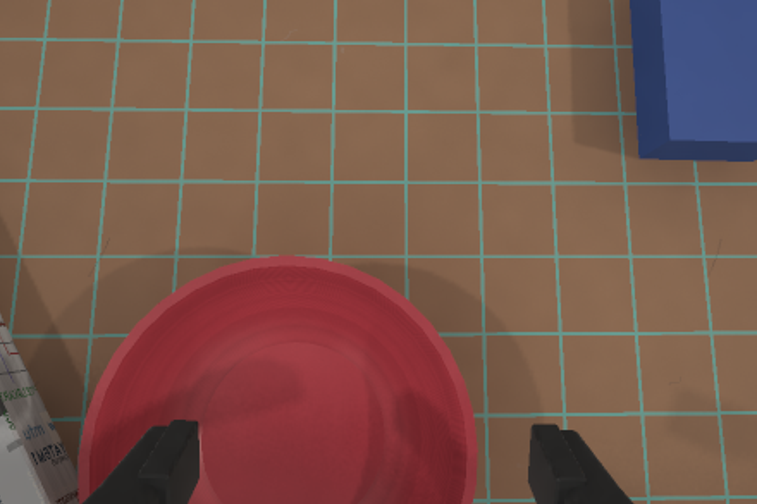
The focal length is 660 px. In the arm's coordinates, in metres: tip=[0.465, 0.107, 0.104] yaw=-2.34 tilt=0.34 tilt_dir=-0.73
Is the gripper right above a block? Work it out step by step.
Block: at (709, 61)
Where the gripper would land: (370, 408)
Error right in the image ≈ 0.109 m
Error up in the image ≈ 0.114 m
Image right, in the arm's axes = (cos(yaw), sin(yaw)) = (cos(-2.34), sin(-2.34)) = (-0.696, -0.718)
Image up, in the arm's axes = (-sin(yaw), cos(yaw)) = (0.718, -0.696)
Move = error right × image right + error up × image up = 0.109 × (-0.696, -0.718) + 0.114 × (0.718, -0.696) = (0.006, -0.158) m
New position = tip + move = (0.465, 0.107) + (0.006, -0.158) = (0.471, -0.051) m
Distance to move = √(0.006² + (-0.158)²) = 0.158 m
Lined up (within 0.02 m)? 0.158 ≥ 0.02, so no
